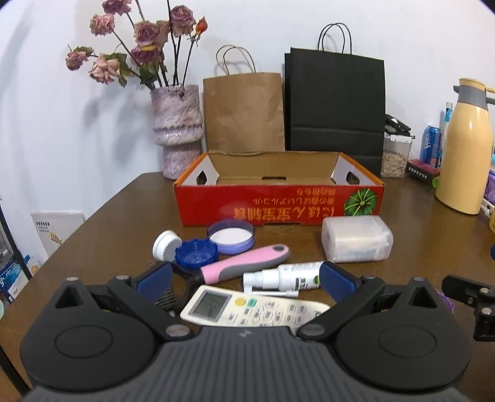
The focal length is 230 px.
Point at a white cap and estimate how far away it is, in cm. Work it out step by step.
Location: (163, 244)
Edges: (154, 241), (175, 250)
Apparent span = √((175 − 154)² + (250 − 241)²) = 23 px
Real span ≈ 2.8 cm
Depth = focal length × real span ÷ apparent span = 230 × 2.8 ÷ 23 = 28.0 cm
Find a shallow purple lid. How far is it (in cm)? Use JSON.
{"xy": [230, 233], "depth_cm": 33.4}
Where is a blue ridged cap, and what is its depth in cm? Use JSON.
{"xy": [196, 254], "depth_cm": 27.2}
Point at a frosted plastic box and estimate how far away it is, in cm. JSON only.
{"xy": [356, 238], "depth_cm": 25.9}
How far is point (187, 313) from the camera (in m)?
0.197
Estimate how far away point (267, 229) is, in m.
0.354
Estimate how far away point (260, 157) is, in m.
0.543
